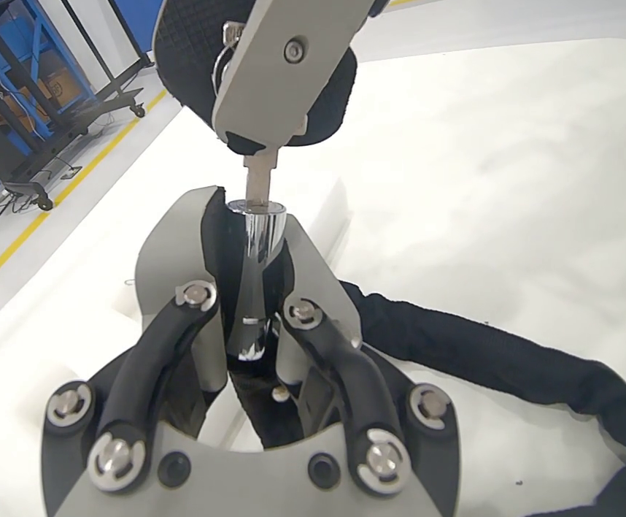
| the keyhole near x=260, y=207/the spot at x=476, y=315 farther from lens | spot at x=476, y=315 |
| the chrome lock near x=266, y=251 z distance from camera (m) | 0.101 |
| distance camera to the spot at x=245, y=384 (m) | 0.108 |
